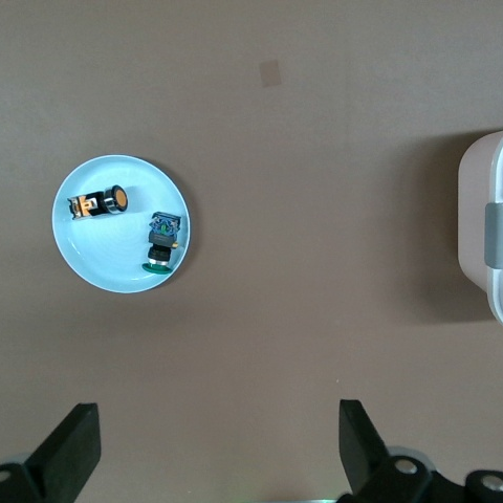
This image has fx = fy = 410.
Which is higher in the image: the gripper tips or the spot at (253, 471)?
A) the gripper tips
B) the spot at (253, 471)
A
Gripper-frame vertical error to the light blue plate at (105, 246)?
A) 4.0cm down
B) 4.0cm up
B
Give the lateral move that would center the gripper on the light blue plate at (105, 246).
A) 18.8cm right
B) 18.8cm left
B
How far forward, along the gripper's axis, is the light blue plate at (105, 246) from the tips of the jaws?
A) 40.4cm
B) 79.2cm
A
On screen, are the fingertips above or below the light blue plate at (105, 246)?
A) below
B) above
A
